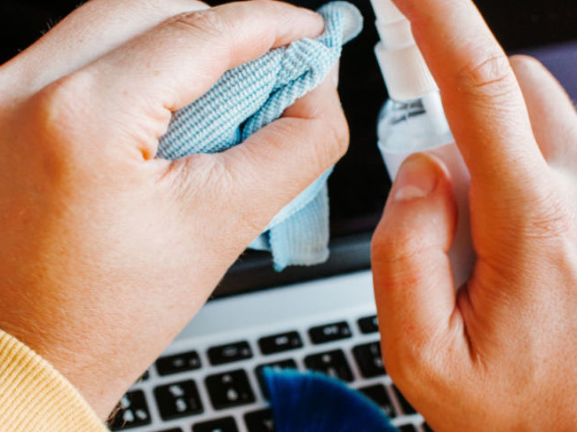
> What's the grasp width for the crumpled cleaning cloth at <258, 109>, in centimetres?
roughly 4.8 cm
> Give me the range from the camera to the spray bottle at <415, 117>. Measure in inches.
Roughly 14.6 in.
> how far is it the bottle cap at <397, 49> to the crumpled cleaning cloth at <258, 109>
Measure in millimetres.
Estimated: 45 mm.
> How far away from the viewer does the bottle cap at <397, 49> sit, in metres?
0.346 m.
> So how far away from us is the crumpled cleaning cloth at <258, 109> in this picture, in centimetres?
34.2 cm from the camera.
